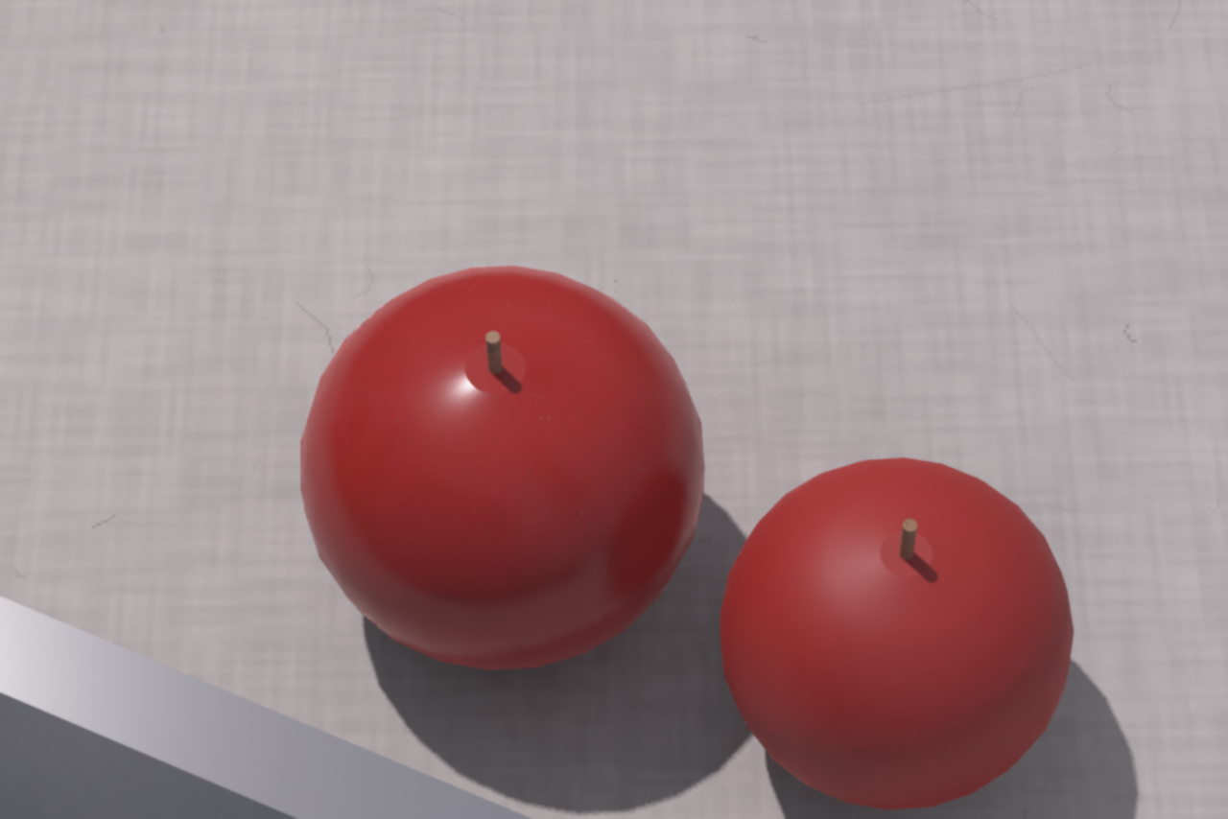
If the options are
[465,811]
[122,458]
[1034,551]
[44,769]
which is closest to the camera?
[465,811]

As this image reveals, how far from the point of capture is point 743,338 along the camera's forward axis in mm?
668

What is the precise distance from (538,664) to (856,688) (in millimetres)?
65

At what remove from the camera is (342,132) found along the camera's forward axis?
696 millimetres

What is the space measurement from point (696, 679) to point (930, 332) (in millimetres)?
93

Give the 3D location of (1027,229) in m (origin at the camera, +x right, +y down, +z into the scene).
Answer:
(0.086, -0.037, 0.681)

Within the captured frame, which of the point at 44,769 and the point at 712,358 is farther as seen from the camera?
the point at 712,358

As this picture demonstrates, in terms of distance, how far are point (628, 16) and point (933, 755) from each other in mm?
208

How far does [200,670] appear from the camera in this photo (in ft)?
2.06

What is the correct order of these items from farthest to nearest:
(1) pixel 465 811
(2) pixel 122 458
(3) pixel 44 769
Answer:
(2) pixel 122 458 > (3) pixel 44 769 > (1) pixel 465 811

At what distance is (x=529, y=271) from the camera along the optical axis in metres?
0.61

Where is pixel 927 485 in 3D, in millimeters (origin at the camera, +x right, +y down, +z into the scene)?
(56, 14, 585)

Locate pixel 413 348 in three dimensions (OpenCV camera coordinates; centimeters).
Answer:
(-3.6, -1.1, 58.7)

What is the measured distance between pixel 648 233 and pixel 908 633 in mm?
143

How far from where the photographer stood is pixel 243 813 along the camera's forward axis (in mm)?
379

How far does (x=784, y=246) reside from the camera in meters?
0.68

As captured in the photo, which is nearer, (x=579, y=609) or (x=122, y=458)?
(x=579, y=609)

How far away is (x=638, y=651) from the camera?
63.1cm

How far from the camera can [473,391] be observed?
22.83 inches

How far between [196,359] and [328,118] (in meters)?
0.07

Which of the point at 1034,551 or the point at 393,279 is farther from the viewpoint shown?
the point at 393,279

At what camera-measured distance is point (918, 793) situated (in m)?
0.58

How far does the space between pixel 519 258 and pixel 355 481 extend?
0.11 metres
